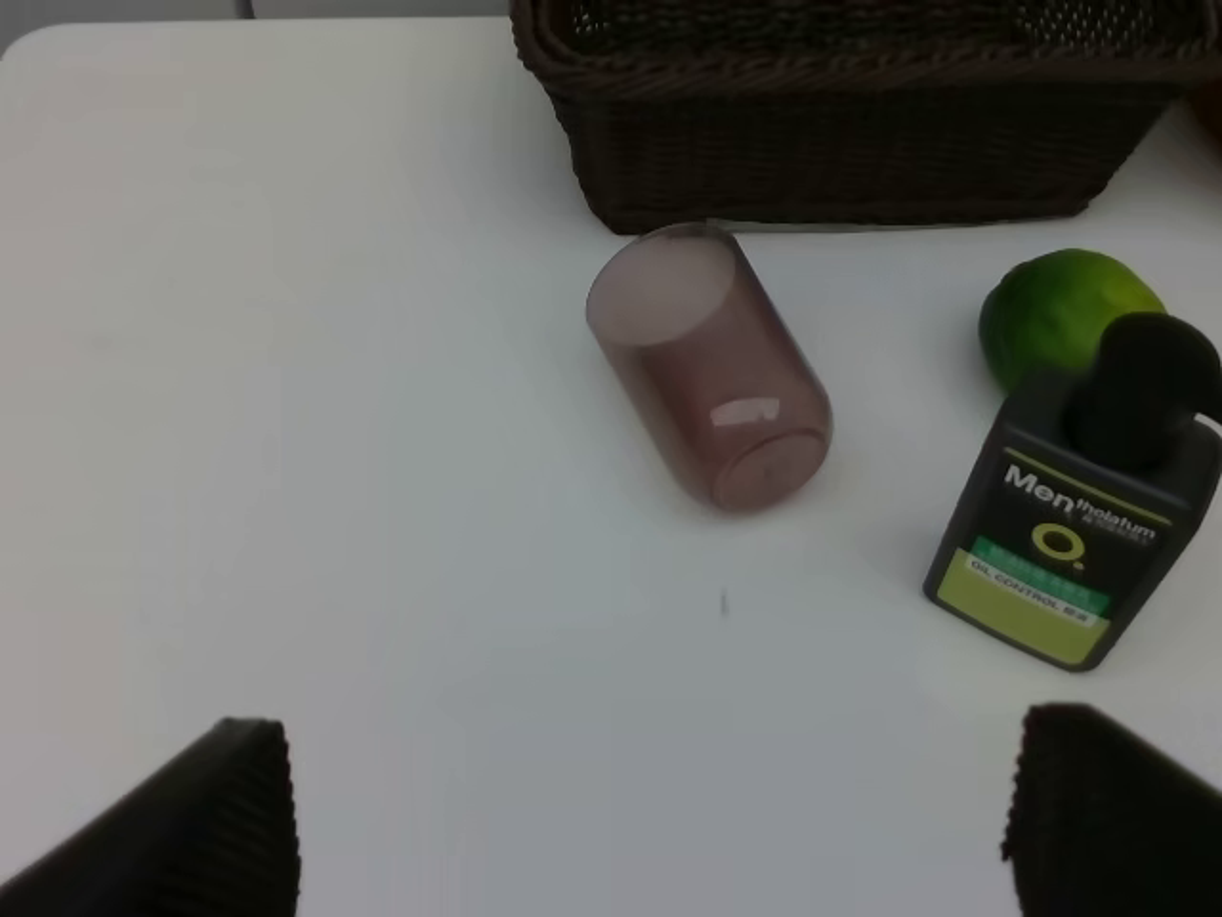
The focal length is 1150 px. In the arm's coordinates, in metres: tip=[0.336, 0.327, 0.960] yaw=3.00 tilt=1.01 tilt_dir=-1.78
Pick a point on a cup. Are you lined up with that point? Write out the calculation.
Cup: pixel (713, 394)
Going straight down, the gripper lands: below the image
Gap right in the image ≈ 0.050 m
Gap up in the image ≈ 0.204 m
Image right, in the arm's axes = (cos(yaw), sin(yaw)) = (cos(3.00), sin(3.00)) = (-0.990, 0.141)
Image up, in the arm's axes = (-sin(yaw), cos(yaw)) = (-0.141, -0.990)
Move = gap right × image right + gap up × image up = 0.050 × (-0.990, 0.141) + 0.204 × (-0.141, -0.990) = (-0.078, -0.195) m
Goal = tip + move = (0.336, 0.327) + (-0.078, -0.195) = (0.258, 0.132) m
Length of the move = √((-0.078)² + (-0.195)²) = 0.210 m
Lined up (within 0.02 m)? 0.210 ≥ 0.02, so no
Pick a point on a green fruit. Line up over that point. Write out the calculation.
Green fruit: pixel (1058, 304)
Going straight down, the gripper lands: below the image
Gap right in the image ≈ 0.184 m
Gap up in the image ≈ 0.254 m
Image right, in the arm's axes = (cos(yaw), sin(yaw)) = (cos(3.00), sin(3.00)) = (-0.990, 0.141)
Image up, in the arm's axes = (-sin(yaw), cos(yaw)) = (-0.141, -0.990)
Move = gap right × image right + gap up × image up = 0.184 × (-0.990, 0.141) + 0.254 × (-0.141, -0.990) = (-0.218, -0.226) m
Goal = tip + move = (0.336, 0.327) + (-0.218, -0.226) = (0.118, 0.101) m
Length of the move = √((-0.218)² + (-0.226)²) = 0.314 m
Lined up before the move (within 0.02 m)? 0.314 ≥ 0.02, so no
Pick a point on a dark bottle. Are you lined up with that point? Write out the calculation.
Dark bottle: pixel (1077, 526)
Going straight down, the gripper lands: below the image
Gap right in the image ≈ 0.149 m
Gap up in the image ≈ 0.133 m
Image right, in the arm's axes = (cos(yaw), sin(yaw)) = (cos(3.00), sin(3.00)) = (-0.990, 0.141)
Image up, in the arm's axes = (-sin(yaw), cos(yaw)) = (-0.141, -0.990)
Move = gap right × image right + gap up × image up = 0.149 × (-0.990, 0.141) + 0.133 × (-0.141, -0.990) = (-0.166, -0.111) m
Goal = tip + move = (0.336, 0.327) + (-0.166, -0.111) = (0.170, 0.216) m
Length of the move = √((-0.166)² + (-0.111)²) = 0.200 m
Lined up (within 0.02 m)? 0.200 ≥ 0.02, so no
